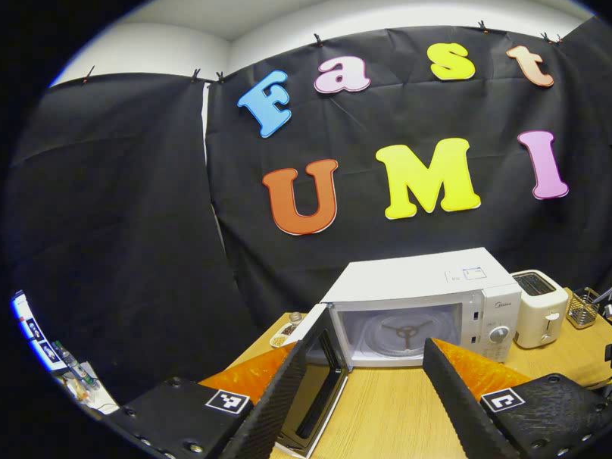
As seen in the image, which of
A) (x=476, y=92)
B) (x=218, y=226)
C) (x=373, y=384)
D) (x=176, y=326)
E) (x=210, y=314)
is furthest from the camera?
(x=218, y=226)

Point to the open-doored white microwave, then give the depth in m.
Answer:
[417,314], 0.586 m

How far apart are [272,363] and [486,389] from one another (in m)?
0.11

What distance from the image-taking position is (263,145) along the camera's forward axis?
92.9 centimetres

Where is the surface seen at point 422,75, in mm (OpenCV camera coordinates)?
(380, -675, 661)

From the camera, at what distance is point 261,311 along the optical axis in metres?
1.03

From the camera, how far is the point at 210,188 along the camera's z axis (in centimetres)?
100.8

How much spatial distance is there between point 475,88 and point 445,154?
1.151 feet

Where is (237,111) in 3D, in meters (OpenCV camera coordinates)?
(-0.344, -0.590, 0.951)

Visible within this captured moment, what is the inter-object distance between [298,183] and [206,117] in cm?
65.7

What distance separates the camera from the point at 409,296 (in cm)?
38.9

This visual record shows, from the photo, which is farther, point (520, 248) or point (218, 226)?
point (218, 226)

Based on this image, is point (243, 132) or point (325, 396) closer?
point (325, 396)

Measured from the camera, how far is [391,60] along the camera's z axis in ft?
2.26

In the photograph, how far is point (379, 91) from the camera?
73.7cm

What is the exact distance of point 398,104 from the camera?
72.4 centimetres

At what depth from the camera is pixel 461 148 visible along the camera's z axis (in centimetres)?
66.0

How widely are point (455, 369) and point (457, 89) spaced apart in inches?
38.15
